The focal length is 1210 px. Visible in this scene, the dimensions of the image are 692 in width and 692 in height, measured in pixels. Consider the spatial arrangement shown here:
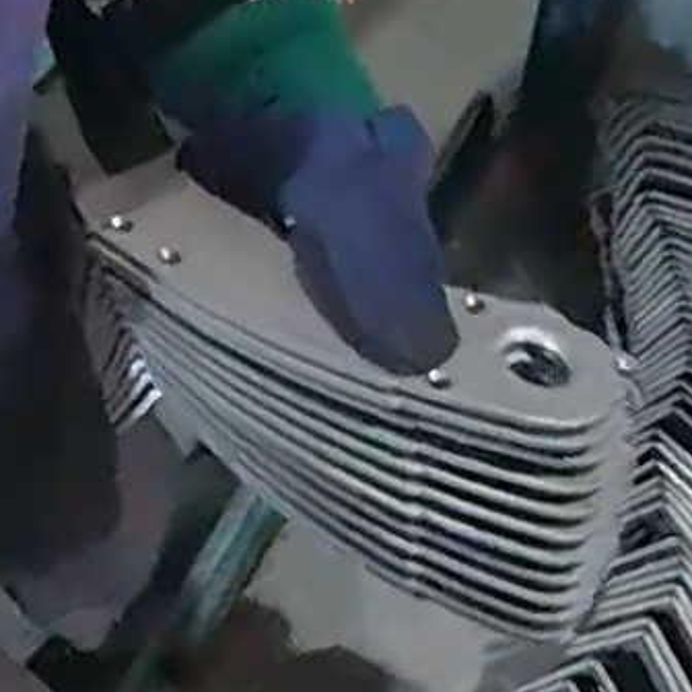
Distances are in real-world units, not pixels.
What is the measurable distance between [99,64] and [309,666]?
0.897ft

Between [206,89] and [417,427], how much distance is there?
0.142 metres

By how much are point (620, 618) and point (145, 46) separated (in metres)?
0.287

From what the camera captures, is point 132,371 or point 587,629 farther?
point 587,629

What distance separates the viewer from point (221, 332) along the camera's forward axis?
388 mm

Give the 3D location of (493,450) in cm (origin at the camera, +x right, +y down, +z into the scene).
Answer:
(4.6, 3.3, 38.6)

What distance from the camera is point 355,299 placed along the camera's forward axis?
39.1cm

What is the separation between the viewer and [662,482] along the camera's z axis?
1.679 ft

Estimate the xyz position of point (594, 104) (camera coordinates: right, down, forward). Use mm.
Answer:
(121, -118, 599)

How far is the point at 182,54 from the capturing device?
42.6 cm

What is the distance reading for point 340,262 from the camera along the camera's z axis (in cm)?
39.6

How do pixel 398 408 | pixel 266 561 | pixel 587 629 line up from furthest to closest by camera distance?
pixel 266 561
pixel 587 629
pixel 398 408

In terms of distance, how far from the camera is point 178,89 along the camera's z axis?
0.430m

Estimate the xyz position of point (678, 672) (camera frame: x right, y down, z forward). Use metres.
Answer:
(0.128, 0.126, 0.476)

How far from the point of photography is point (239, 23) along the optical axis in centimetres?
41.4

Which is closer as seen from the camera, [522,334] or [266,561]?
[522,334]

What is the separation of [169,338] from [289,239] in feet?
0.176

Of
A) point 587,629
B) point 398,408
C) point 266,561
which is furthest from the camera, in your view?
point 266,561

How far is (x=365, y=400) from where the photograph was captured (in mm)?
382

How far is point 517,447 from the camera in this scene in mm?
387

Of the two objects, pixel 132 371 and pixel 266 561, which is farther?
pixel 266 561

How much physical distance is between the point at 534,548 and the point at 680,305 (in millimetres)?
200
